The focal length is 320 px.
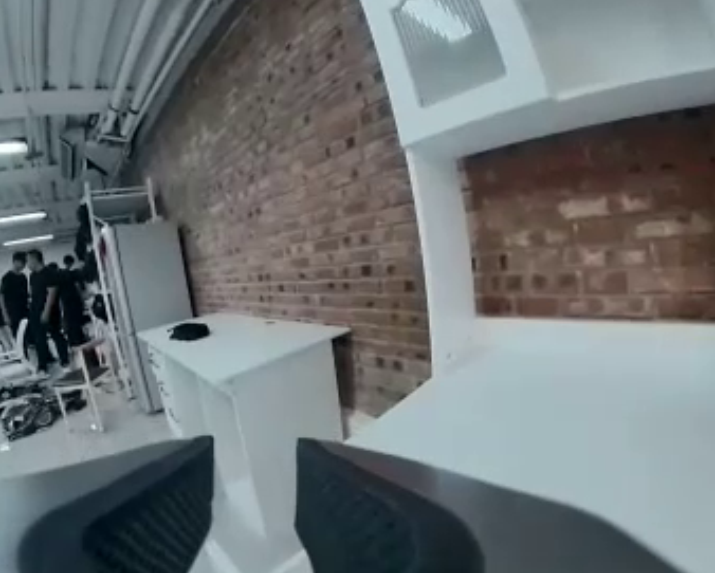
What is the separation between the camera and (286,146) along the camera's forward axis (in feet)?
4.44

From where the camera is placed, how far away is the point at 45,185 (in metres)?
2.99

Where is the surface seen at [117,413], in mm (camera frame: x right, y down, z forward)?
(-1917, 1101, 2028)

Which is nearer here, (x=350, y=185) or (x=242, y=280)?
(x=350, y=185)

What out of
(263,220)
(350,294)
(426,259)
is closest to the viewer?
(426,259)

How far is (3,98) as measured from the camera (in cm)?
134.1

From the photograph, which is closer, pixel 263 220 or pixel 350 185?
pixel 350 185

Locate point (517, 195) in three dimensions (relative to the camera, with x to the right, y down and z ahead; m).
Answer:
(0.433, -0.235, 0.848)

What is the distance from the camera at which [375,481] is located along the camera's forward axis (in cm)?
8.2

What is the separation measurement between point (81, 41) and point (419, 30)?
2535 millimetres

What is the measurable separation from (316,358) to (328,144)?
2.741 feet

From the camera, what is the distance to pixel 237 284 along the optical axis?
6.142 ft

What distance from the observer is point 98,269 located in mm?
2094

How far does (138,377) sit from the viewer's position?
199.3cm

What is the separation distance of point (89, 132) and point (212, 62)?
2.12 metres

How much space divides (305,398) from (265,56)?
156.7 centimetres

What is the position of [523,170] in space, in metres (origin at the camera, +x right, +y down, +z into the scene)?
(0.447, -0.295, 0.823)

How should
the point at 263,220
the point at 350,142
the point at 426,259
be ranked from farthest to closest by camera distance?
the point at 263,220
the point at 350,142
the point at 426,259

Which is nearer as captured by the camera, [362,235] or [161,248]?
[362,235]

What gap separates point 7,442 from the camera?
132.0 centimetres

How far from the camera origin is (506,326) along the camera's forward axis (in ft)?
2.82

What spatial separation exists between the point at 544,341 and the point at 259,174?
4.568 feet

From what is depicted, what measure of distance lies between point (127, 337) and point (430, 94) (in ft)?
7.80
